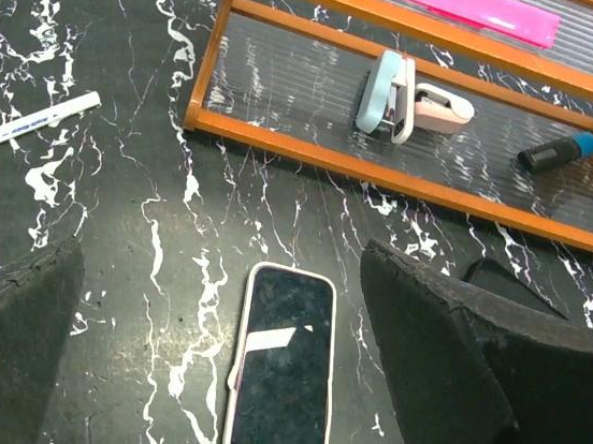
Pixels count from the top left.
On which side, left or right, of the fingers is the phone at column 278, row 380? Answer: Right.
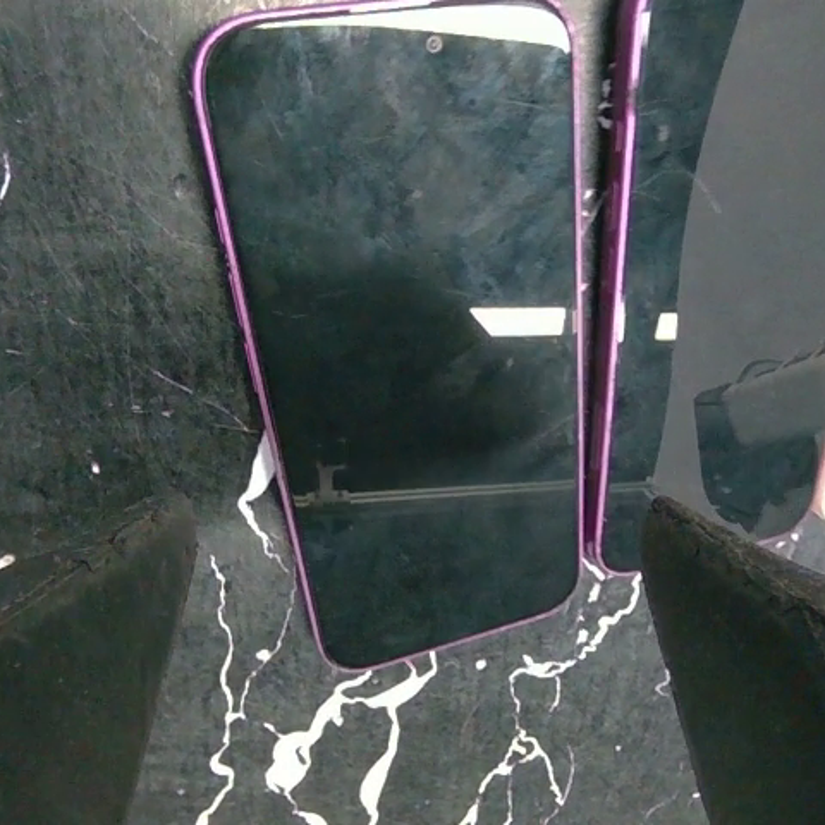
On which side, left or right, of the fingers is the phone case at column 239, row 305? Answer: Left.
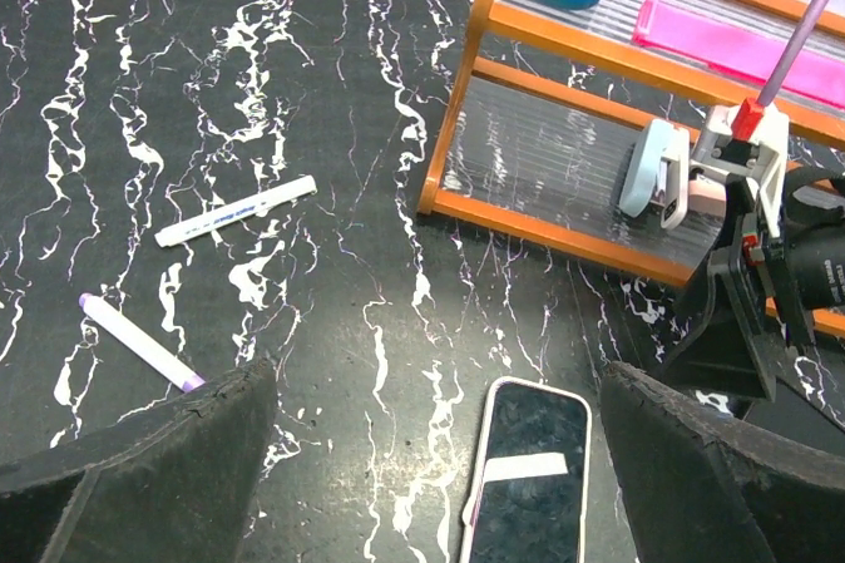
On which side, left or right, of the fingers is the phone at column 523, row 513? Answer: Right.
